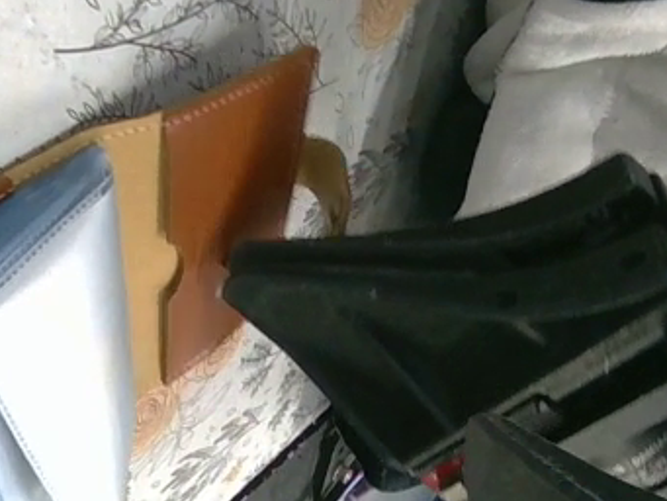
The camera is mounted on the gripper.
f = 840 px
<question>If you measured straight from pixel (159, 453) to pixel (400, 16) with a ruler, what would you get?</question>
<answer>The distance is about 187 mm.</answer>
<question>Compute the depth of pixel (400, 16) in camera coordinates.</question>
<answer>Its depth is about 327 mm.</answer>
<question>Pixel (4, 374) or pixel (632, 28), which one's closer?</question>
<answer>Pixel (4, 374), it seems.</answer>
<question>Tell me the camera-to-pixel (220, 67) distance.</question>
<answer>Estimated at 238 mm.</answer>
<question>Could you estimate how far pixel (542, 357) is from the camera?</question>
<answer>Around 232 mm.</answer>
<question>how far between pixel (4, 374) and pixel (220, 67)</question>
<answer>About 109 mm apart.</answer>
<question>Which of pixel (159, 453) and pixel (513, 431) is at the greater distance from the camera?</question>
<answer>Pixel (159, 453) sits farther back.</answer>
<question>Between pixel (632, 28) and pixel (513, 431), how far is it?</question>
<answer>Looks like 194 mm.</answer>
